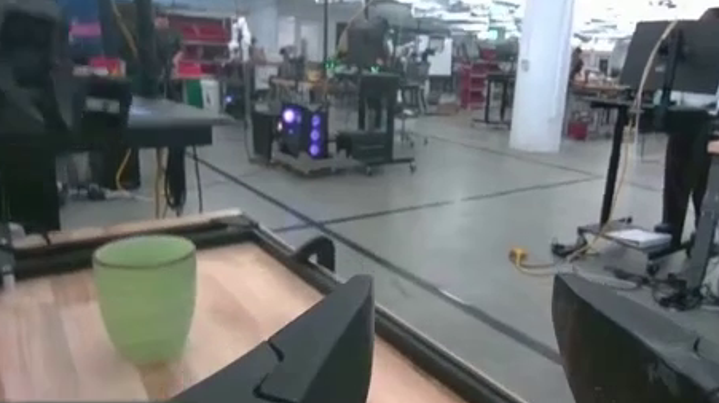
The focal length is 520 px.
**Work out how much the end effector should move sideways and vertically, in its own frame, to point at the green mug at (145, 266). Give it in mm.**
248 to the left, then 157 down

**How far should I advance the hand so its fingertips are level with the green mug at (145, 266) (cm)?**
30.9

